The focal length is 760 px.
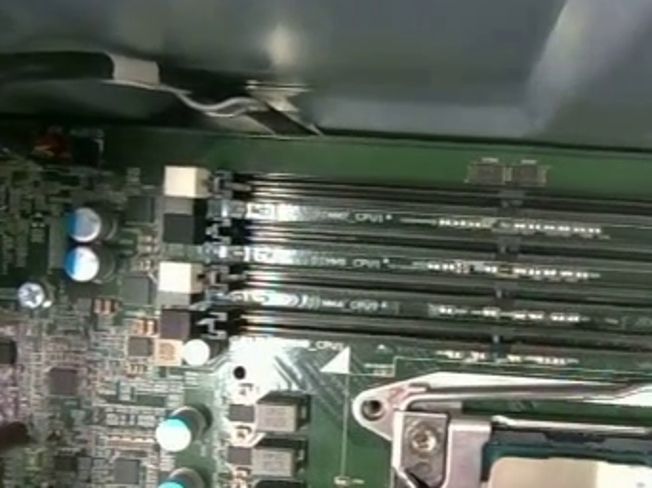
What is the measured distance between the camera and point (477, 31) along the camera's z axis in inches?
3.75

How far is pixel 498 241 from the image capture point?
6.72 inches

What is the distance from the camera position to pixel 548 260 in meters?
0.17

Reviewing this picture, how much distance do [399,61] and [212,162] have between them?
2.99 inches

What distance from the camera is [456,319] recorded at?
173 mm

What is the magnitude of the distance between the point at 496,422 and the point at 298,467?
0.159 ft

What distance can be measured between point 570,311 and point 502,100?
0.06 meters

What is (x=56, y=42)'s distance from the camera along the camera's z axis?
0.13 meters

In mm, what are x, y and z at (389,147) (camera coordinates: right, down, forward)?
(15, -22, 176)

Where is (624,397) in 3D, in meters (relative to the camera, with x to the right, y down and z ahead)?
(0.069, 0.035, 0.165)

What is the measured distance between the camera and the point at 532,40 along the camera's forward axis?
0.10 meters

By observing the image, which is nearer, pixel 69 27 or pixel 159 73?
pixel 69 27

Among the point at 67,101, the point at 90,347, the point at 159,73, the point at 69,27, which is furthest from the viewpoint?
the point at 90,347

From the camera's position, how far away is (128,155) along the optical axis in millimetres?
187

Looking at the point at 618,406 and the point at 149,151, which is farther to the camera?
the point at 149,151

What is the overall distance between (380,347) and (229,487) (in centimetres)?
5.0

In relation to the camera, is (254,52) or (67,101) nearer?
(254,52)

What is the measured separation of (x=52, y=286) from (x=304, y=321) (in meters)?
0.06

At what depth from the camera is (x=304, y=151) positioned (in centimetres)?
17.9

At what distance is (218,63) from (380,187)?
54 mm

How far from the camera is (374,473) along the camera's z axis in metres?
0.18

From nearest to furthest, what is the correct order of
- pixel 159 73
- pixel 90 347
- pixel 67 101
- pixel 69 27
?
1. pixel 69 27
2. pixel 159 73
3. pixel 67 101
4. pixel 90 347

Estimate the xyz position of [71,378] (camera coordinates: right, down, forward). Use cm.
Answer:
(-6.1, 3.3, 19.0)
